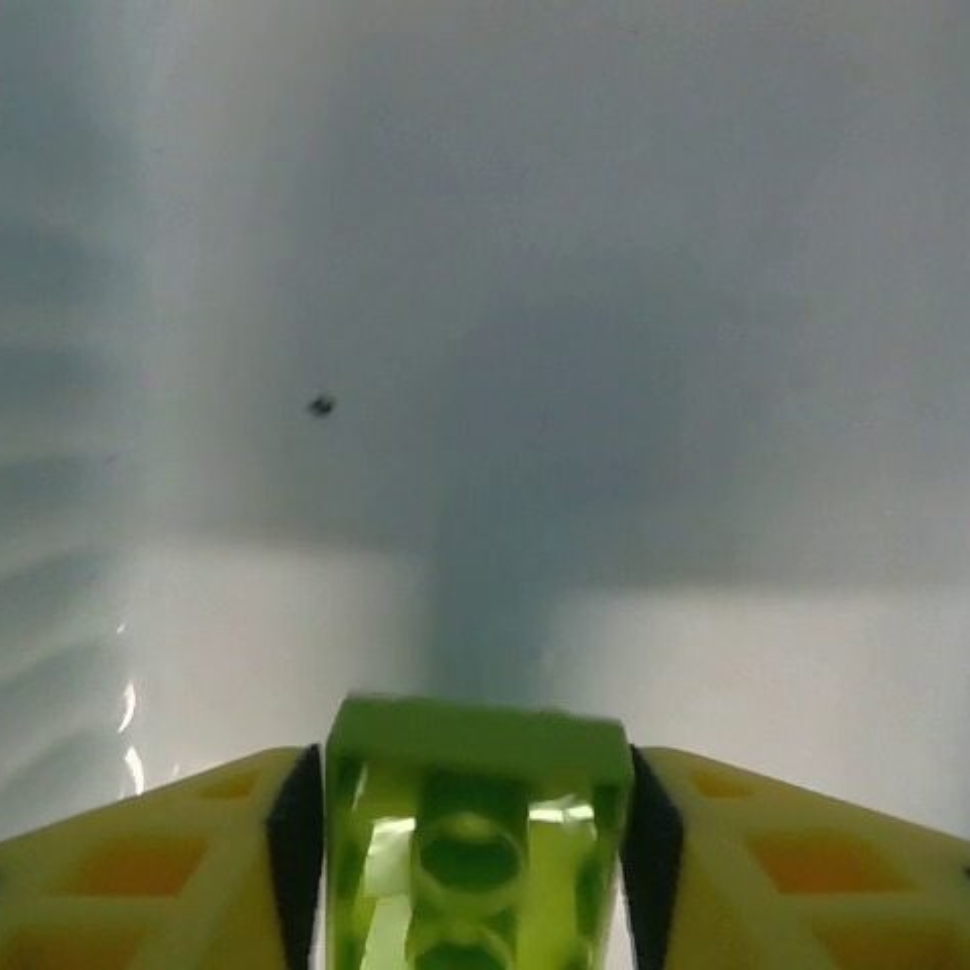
1. How far is it from the fingertips to the lime green lego? Answer in a sentence.
That's about 0.5 inches.
